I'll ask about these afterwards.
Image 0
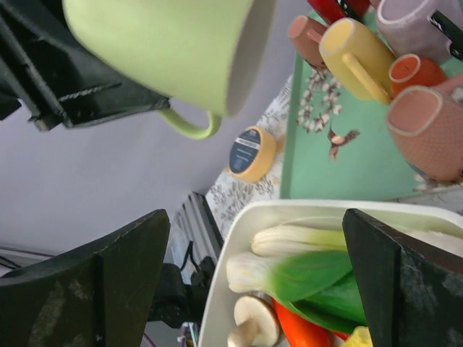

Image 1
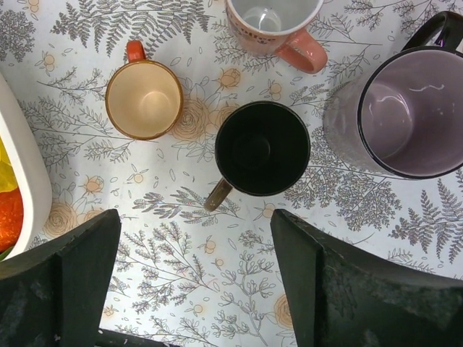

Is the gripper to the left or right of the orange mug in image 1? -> Right
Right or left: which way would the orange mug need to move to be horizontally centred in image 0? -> Left
